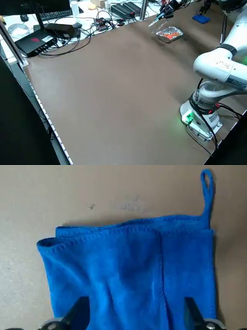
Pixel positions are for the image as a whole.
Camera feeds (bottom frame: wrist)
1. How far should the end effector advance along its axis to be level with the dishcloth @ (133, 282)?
3.3 cm
